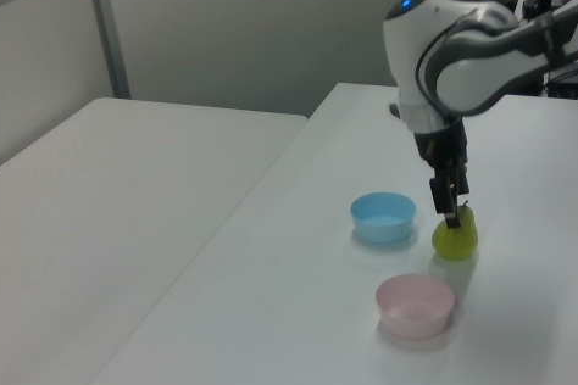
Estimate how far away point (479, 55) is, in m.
0.906
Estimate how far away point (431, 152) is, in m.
1.115
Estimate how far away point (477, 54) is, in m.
0.907
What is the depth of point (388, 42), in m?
1.026
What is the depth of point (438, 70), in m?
0.933
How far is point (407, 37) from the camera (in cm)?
100.3
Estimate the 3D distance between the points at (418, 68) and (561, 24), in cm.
21.4
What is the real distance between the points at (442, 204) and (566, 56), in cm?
32.0
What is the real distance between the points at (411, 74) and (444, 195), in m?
0.189
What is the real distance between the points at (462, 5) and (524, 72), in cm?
16.1
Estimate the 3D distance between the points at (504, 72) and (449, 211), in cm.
26.7
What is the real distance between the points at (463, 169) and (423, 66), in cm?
23.0
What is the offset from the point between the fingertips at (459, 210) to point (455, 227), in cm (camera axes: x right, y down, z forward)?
-1.5, 3.1, -4.3
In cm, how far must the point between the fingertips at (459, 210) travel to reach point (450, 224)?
5.7
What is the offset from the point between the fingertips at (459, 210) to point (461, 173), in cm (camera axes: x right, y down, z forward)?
0.5, -6.0, 0.6
